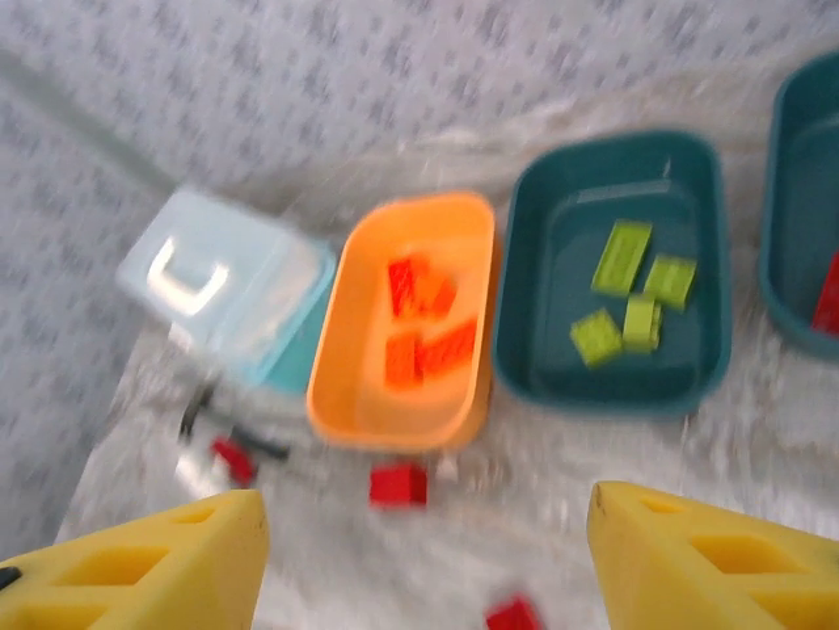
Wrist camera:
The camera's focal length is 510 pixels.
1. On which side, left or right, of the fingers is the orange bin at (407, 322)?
left
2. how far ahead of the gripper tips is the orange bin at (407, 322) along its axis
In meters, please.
0.404 meters
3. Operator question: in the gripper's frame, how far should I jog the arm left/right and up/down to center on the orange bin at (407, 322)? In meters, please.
left: 0.014 meters and down: 0.159 meters
